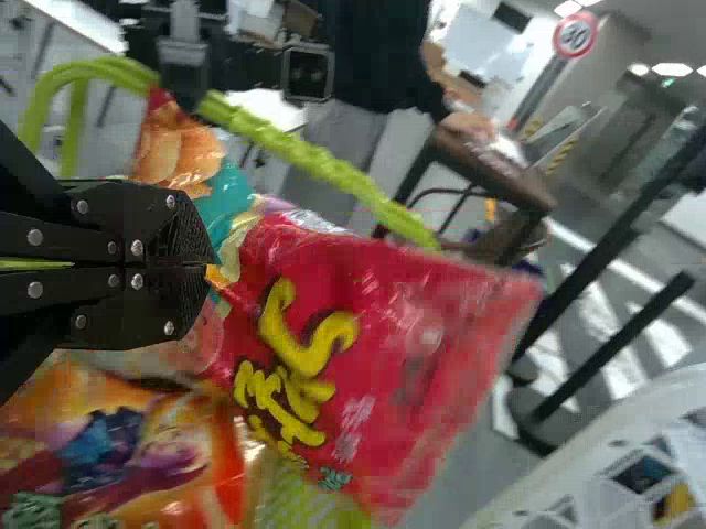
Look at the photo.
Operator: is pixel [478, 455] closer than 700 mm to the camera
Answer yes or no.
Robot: no
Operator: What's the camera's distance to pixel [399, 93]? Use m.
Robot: approximately 1.184 m
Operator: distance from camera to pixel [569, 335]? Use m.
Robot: approximately 2.828 m
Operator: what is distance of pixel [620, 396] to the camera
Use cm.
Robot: approximately 245.8 cm
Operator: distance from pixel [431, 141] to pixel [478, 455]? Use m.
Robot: approximately 1.224 m
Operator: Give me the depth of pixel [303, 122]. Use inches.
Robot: approximately 52.2 in
